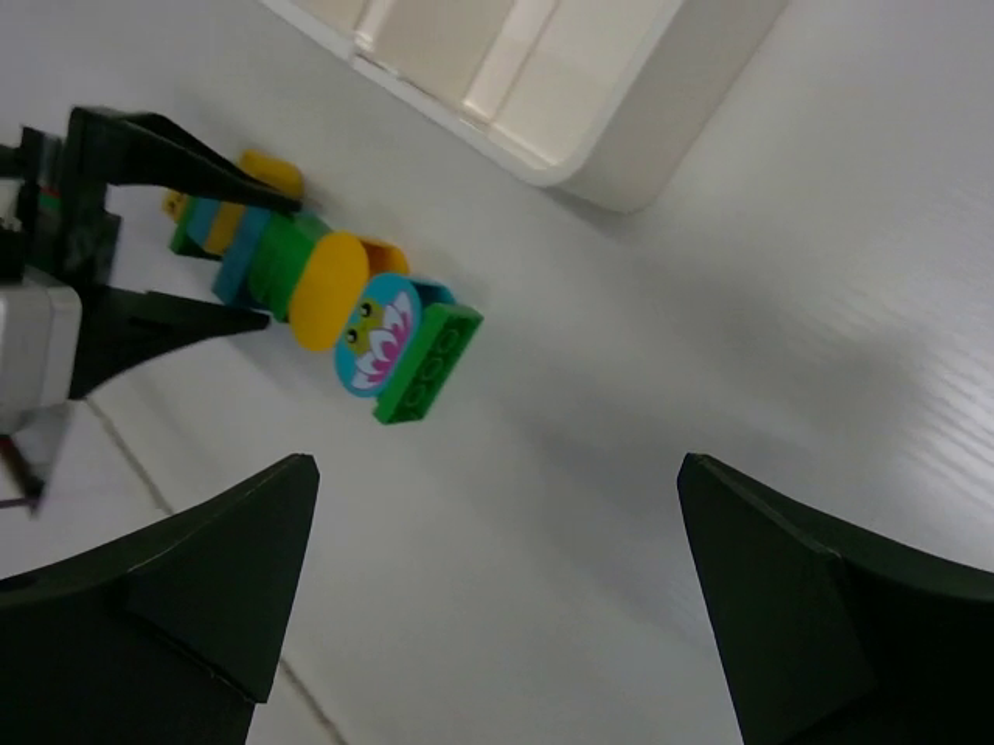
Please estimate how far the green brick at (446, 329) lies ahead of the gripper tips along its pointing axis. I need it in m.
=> about 0.118 metres
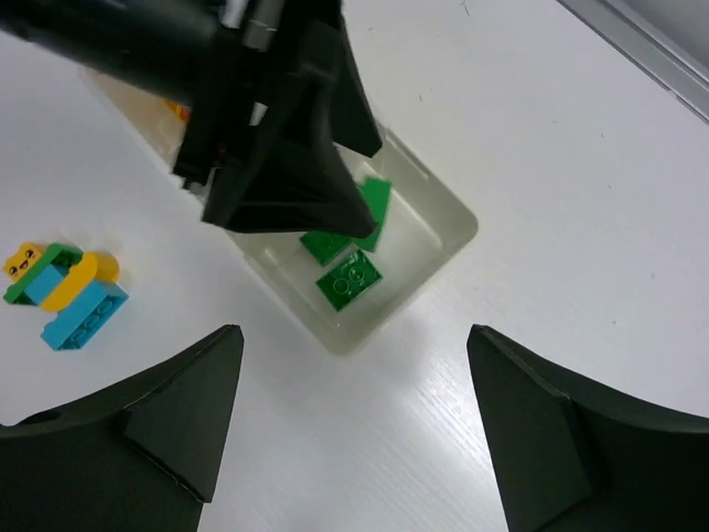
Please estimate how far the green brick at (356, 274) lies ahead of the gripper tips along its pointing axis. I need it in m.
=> about 0.155 metres
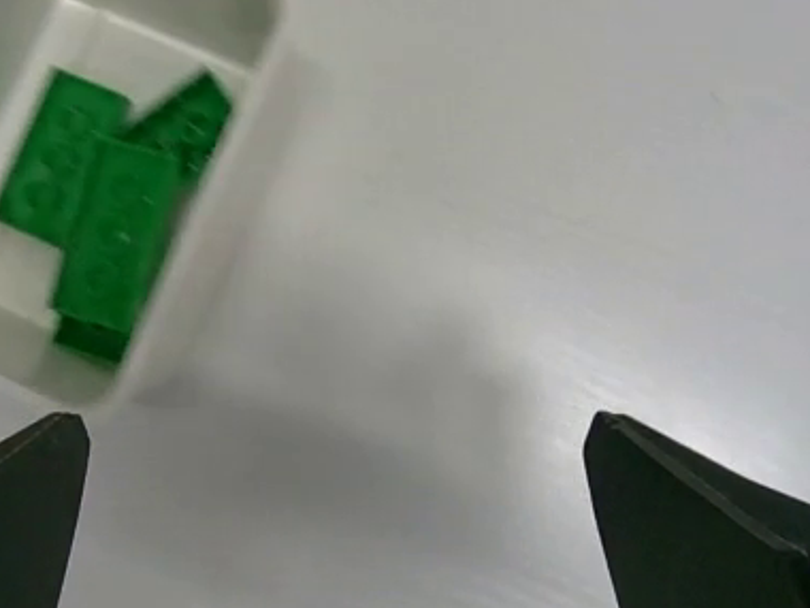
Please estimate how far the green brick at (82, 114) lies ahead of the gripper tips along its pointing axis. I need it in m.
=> about 0.187 metres
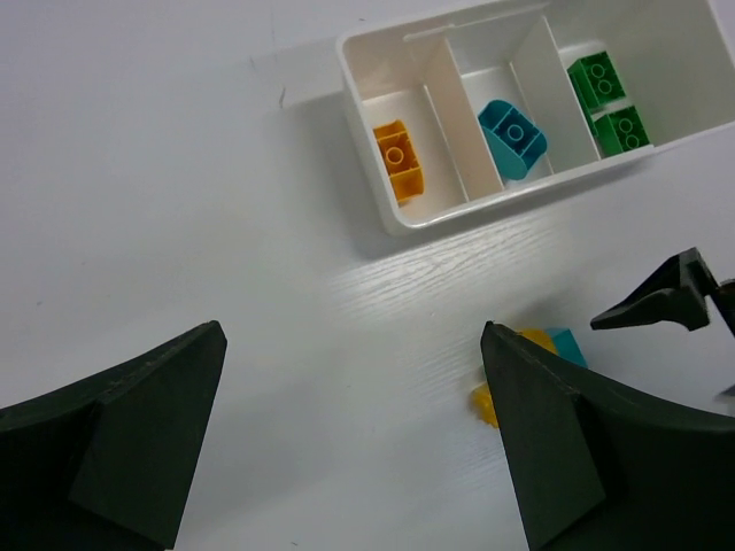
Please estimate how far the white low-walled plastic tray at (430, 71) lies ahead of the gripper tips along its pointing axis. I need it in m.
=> about 0.290 metres
